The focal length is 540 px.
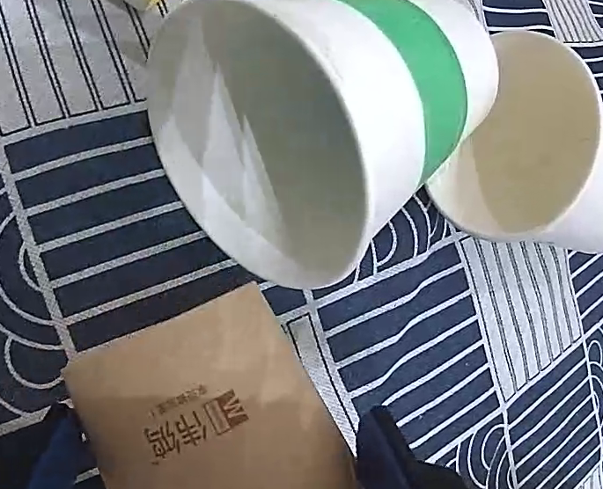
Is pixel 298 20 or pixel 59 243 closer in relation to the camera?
pixel 298 20

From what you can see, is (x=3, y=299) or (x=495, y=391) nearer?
(x=3, y=299)

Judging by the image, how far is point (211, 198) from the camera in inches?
6.03

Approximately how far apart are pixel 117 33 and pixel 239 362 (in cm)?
10.7

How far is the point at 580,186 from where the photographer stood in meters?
0.14

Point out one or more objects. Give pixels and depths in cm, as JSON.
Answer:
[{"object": "green-banded cup", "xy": [306, 130], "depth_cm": 16.5}]

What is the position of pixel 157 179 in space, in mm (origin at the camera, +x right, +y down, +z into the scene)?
(-41, -19, 151)

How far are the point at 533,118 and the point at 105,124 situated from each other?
133mm

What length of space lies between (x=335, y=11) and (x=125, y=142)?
0.236 ft

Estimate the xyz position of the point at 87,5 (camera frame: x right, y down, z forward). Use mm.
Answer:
(-63, -75, 146)

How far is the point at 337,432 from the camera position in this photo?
0.12m

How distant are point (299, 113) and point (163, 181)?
0.153 feet

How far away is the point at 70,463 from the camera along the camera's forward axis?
3.92 inches

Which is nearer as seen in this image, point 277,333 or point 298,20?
point 298,20

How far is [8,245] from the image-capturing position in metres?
0.13

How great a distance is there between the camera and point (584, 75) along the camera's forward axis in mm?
144

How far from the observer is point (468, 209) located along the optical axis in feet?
0.59

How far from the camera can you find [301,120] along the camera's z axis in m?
0.17
